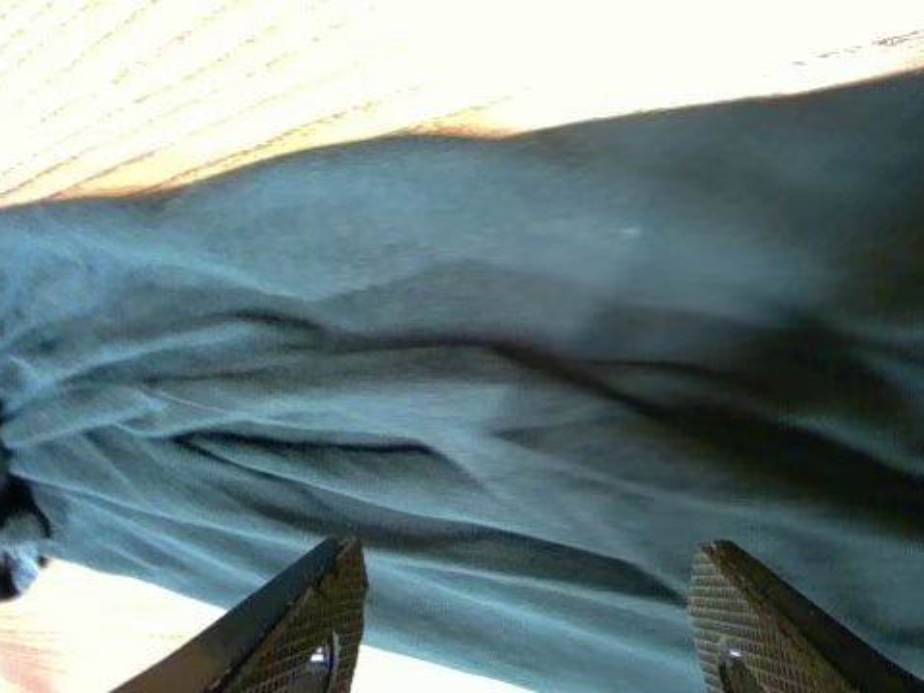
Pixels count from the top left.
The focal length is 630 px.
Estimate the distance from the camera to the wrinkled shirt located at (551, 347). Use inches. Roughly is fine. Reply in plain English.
The distance between the lens and the wrinkled shirt located at (551, 347) is 6 inches.
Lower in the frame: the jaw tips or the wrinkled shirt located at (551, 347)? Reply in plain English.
The jaw tips are lower in the frame.
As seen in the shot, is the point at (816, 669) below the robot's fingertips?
Yes.
